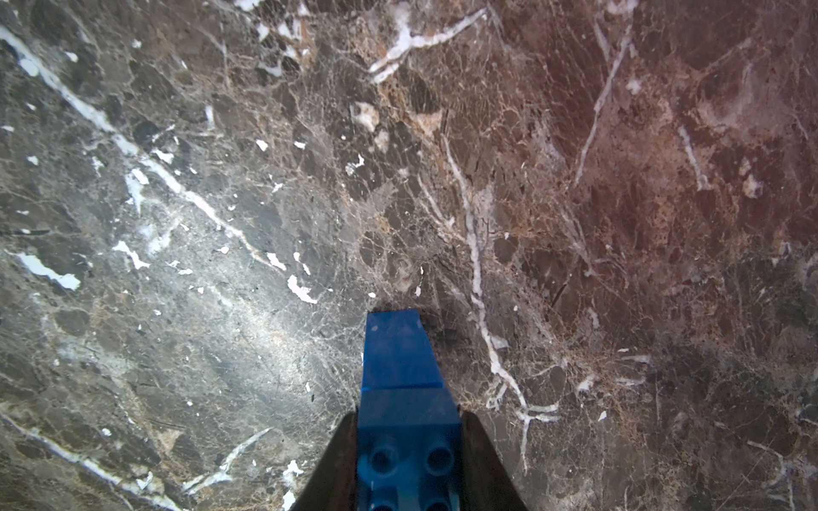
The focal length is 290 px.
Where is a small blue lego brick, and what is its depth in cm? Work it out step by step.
Position in the image: (410, 474)
Endpoints: (359, 410), (457, 410)
Size in pixels = 457 - 359 = 98 px
True size ≈ 3.1 cm
Depth = focal length × true size / size in pixels = 290 × 3.1 / 98 = 9.2 cm
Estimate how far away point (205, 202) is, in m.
0.160
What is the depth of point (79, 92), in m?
0.144
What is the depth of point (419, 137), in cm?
16.5
